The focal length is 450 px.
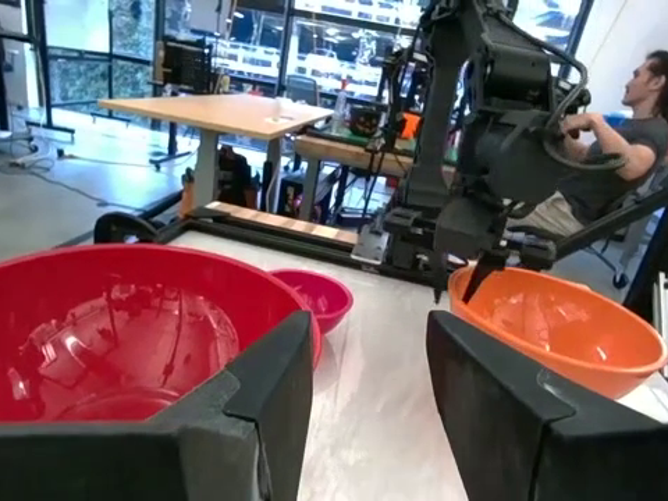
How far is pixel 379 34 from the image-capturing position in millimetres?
3600

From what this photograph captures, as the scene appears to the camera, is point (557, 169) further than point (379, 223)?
No

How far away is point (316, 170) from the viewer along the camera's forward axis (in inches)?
85.97

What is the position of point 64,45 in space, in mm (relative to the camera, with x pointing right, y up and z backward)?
(-2719, 2073, -4490)

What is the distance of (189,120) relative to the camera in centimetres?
194.1

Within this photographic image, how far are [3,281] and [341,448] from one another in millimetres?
296

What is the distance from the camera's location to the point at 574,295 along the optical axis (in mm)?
544

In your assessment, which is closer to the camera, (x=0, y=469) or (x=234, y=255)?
(x=0, y=469)

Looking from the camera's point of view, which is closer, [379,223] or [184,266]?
[184,266]

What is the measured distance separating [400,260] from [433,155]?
17.5 centimetres

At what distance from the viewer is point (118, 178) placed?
147.18 inches

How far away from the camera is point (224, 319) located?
40.6 centimetres

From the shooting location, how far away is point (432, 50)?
621 mm

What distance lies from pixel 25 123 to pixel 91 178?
1.472 metres

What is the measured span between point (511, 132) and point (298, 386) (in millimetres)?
390

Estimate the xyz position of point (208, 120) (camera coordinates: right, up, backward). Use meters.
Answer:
(-0.552, 0.570, -1.970)

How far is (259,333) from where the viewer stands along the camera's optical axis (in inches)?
15.33
